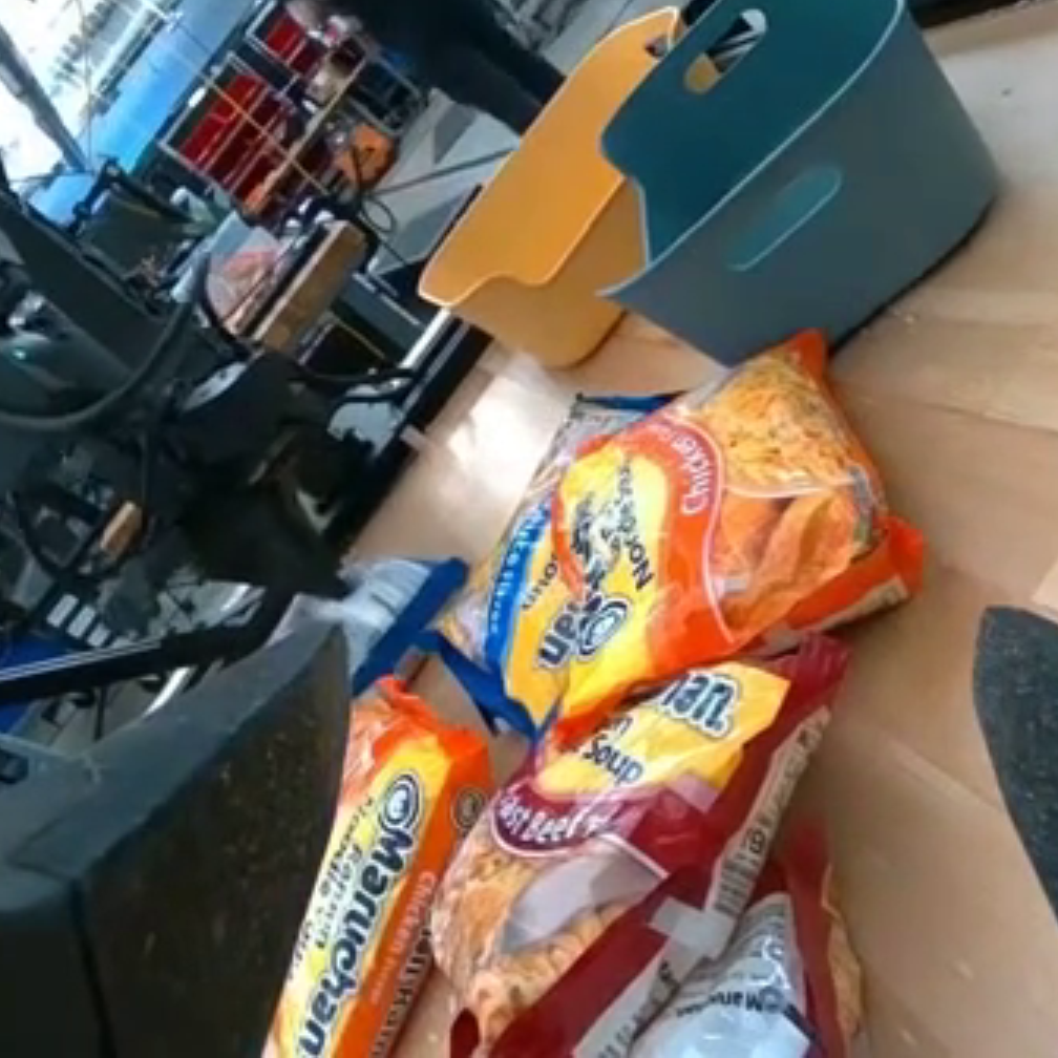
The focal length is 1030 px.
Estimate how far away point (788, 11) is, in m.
0.488
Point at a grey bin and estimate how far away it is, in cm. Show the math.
Location: (810, 171)
Edge pixels: (646, 313), (920, 39)
Span in the image = √((920 − 646)² + (313 − 39)²) = 387 px
True span ≈ 12.7 cm
Distance = focal length × true span ÷ span in the image = 1030 × 12.7 ÷ 387 = 33.8 cm
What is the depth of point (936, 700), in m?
0.260
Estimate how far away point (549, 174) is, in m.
0.651
